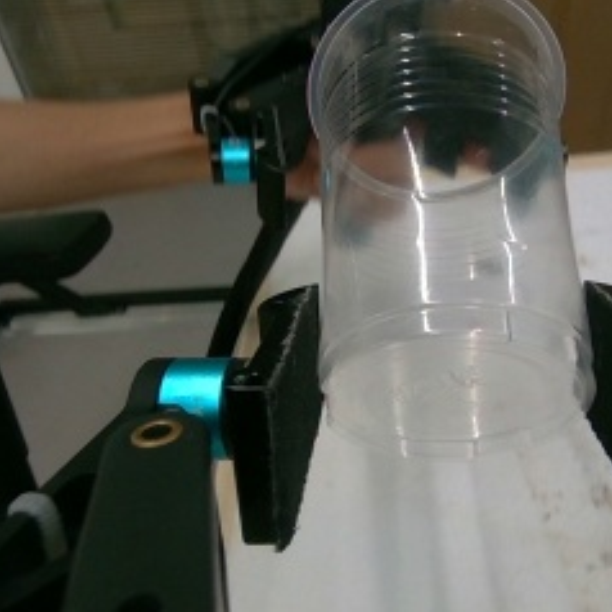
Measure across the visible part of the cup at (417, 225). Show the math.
Real size ≈ 4.1 cm
Opposite edges: (324, 229), (566, 220)
Apparent size = √((566 − 324)² + (229 − 220)²) = 242 px
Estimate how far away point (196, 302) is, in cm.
155.8
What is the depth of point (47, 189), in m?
0.362
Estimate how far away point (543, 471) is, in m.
0.272
